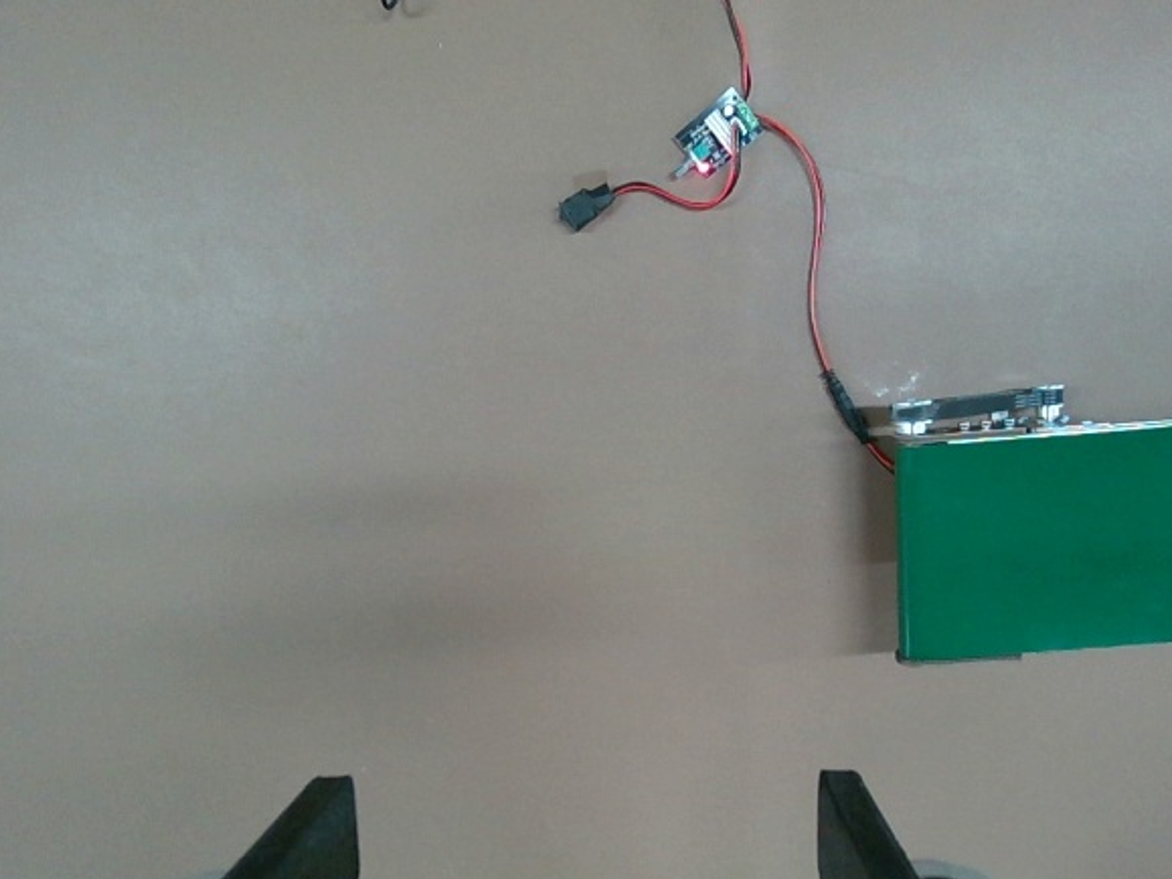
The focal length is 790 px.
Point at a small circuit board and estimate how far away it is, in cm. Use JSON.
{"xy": [727, 126], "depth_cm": 52.3}
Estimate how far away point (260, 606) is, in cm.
61.1
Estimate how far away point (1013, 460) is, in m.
0.501
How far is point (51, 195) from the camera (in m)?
0.552
